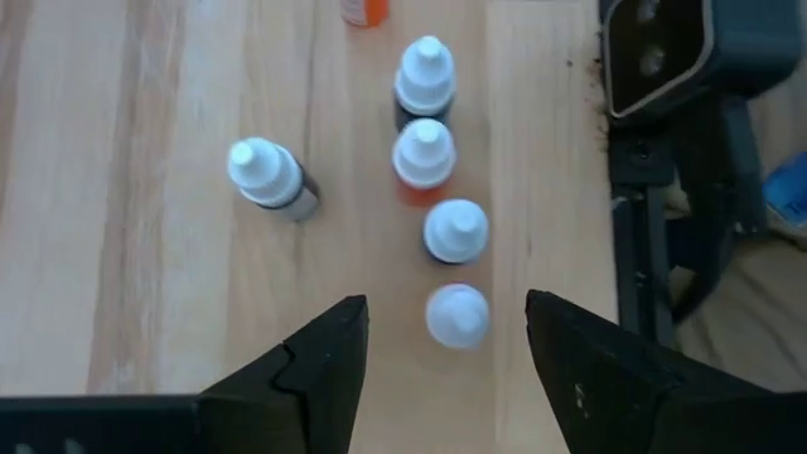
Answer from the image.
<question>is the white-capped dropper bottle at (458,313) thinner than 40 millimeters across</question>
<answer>yes</answer>
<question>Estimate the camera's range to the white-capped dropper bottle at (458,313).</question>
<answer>I'd estimate 10.1 centimeters.</answer>
